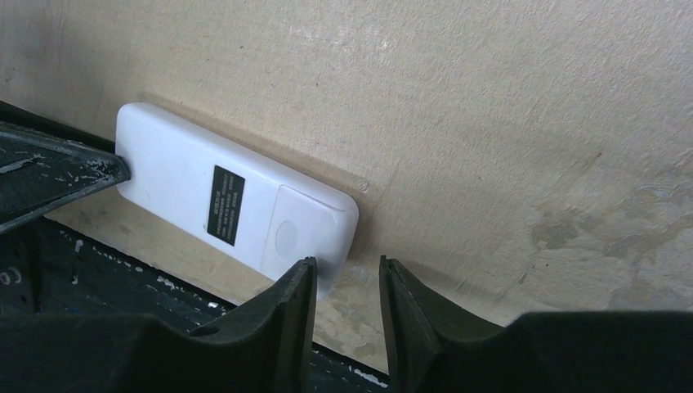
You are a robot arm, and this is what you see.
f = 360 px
Query: In this picture, how far from the camera is pixel <647, 89>? Round it.
Result: ~12 centimeters
Query: From the camera, how far is pixel <452, 322>? Round it.
Result: ~8 centimeters
Query: depth of pixel <410, 295>
Round it.
Result: ~10 centimeters
Query: Which of pixel <442, 322> and pixel <675, 65> is the camera farther from?
Result: Pixel <675, 65>
